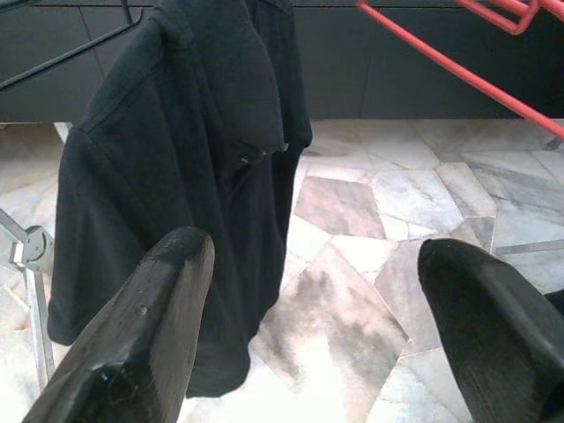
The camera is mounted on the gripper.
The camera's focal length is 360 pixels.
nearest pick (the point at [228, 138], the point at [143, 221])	The point at [143, 221]
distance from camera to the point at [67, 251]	9.4 inches
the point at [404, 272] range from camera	40.0 inches
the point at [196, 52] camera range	9.4 inches
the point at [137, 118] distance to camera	8.3 inches
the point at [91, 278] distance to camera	9.8 inches
